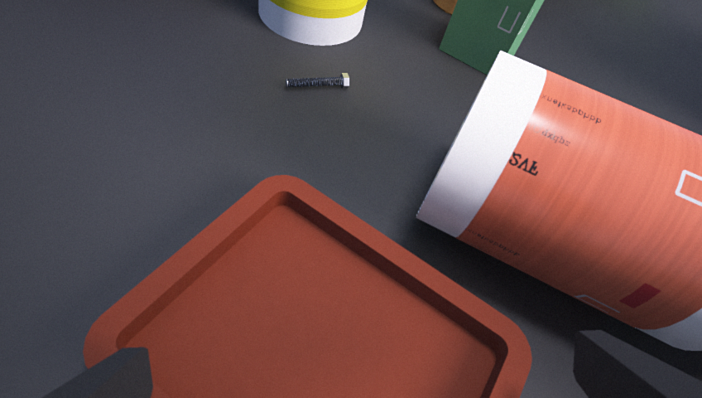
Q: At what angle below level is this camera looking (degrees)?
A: 51
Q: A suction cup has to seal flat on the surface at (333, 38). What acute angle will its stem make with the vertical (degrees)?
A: 90
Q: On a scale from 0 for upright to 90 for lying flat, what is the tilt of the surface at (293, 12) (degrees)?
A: 2
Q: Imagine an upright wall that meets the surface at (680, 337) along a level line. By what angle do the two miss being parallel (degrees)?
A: 14
